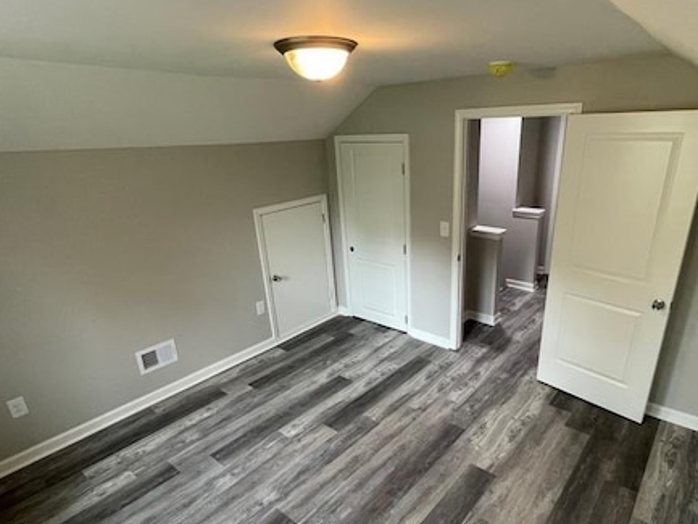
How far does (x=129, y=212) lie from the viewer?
304 cm

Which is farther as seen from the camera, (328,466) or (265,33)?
(328,466)

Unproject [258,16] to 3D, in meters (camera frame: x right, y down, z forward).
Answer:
(-0.27, -0.77, 1.46)

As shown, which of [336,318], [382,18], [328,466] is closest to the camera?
[382,18]

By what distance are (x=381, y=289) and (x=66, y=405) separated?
103 inches

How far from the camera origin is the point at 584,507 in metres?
2.01

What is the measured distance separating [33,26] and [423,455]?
8.64ft

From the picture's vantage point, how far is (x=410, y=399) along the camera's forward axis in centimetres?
306

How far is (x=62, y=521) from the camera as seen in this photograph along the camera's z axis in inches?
90.9

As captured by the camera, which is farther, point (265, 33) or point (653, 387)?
point (653, 387)

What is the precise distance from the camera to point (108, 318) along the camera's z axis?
3.03 m

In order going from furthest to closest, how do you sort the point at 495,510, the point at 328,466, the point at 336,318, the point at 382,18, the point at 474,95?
the point at 336,318 > the point at 474,95 > the point at 328,466 > the point at 495,510 > the point at 382,18

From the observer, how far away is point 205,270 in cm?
347

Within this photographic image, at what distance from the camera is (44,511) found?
7.82ft

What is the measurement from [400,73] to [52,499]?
3327 mm

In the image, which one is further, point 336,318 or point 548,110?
point 336,318

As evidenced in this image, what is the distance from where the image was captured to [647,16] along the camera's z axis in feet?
3.93

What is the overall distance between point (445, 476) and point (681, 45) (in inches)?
90.0

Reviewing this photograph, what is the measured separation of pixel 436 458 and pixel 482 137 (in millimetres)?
3528

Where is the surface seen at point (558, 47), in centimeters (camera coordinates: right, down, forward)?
(103, -103, 205)

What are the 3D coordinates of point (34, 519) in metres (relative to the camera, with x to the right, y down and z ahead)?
(-1.69, 1.42, 2.34)

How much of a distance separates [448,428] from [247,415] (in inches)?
57.3

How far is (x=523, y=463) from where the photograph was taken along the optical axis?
7.70 ft
